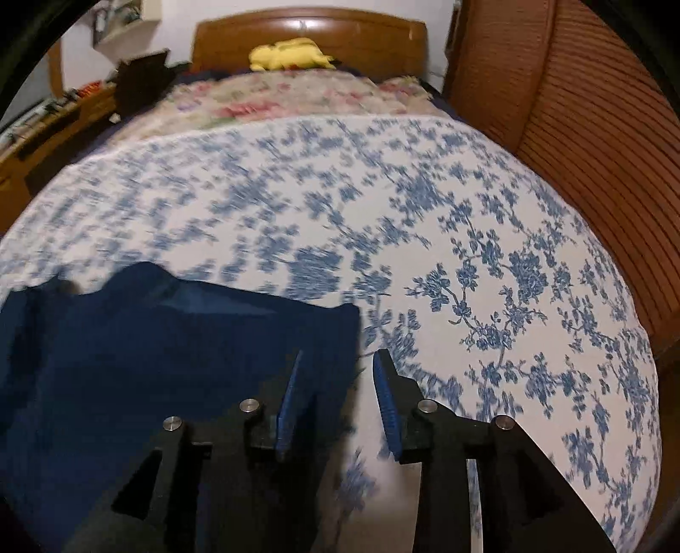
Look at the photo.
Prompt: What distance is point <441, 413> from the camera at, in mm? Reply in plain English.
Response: It's 74mm away.

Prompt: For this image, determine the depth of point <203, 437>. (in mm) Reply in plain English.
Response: About 62mm from the camera.

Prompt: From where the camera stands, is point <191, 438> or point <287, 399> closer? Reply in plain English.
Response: The closer one is point <191, 438>.

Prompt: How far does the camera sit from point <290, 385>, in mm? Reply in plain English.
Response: Estimated at 90mm.

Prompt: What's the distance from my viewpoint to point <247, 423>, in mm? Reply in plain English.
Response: The depth is 69mm.

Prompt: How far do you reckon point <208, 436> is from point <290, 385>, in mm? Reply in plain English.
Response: About 35mm apart.

